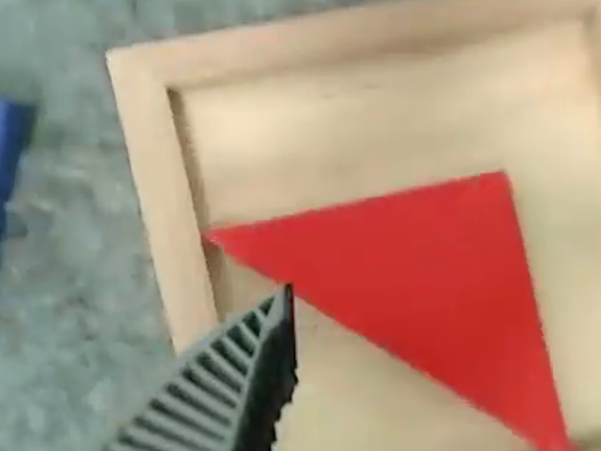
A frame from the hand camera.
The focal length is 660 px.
- What's the camera depth reading for the red triangle at <438, 277>? A rough figure will do.
- 6 inches
- Not the pixel distance, the real one: how far is the square wooden tray at <364, 15> from the point at <152, 274>? A rough figure will do.
- 3 inches
- the depth at the square wooden tray at <364, 15>? A rough figure will do.
- 6 inches
- what depth is the point at <558, 128> at
A rough figure will do.
- 6 inches
- What depth does the camera see the point at <203, 50> at? A rough figure will do.
- 6 inches
- Quick sanity check: the point at <504, 300> more than 10 inches out from the camera? True or false?
- false
